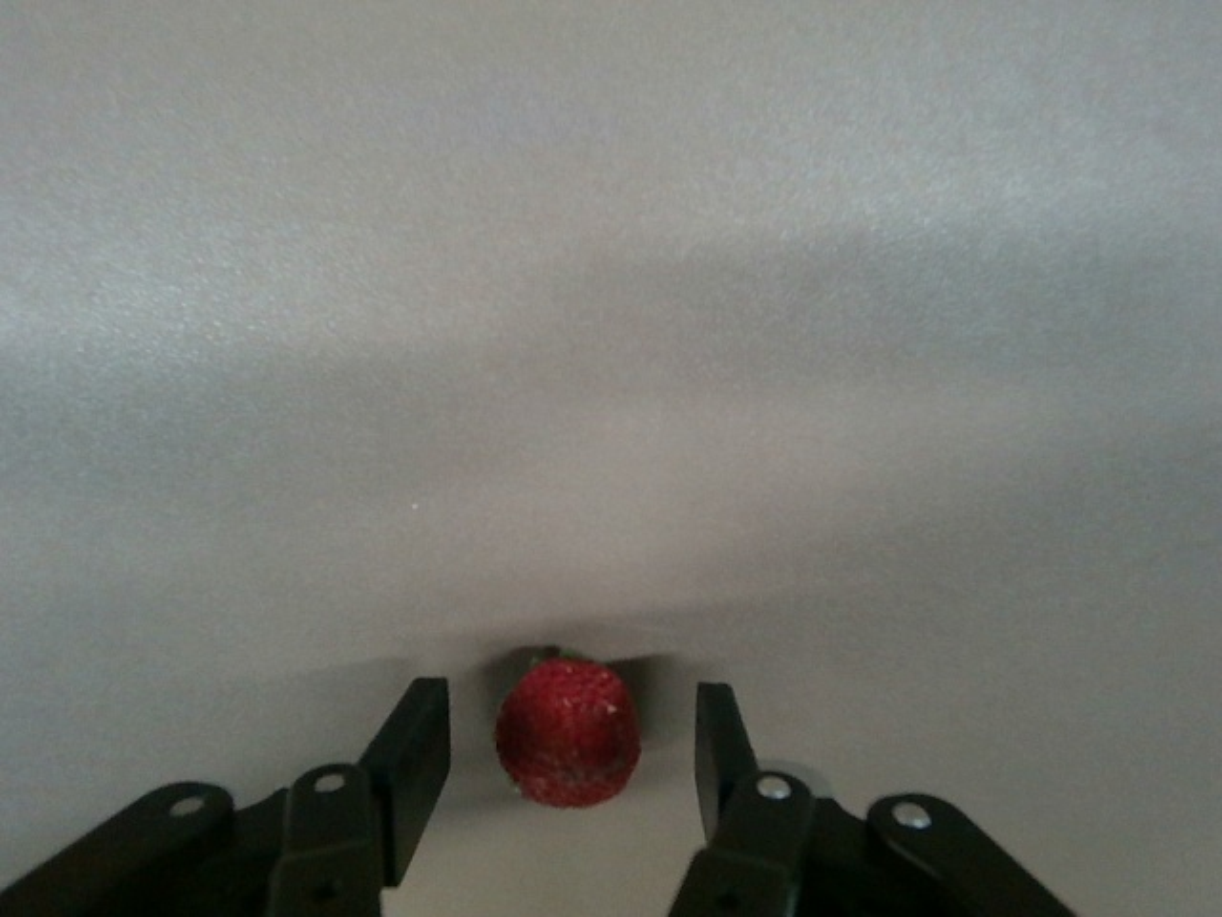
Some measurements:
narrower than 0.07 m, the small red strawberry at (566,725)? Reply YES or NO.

YES

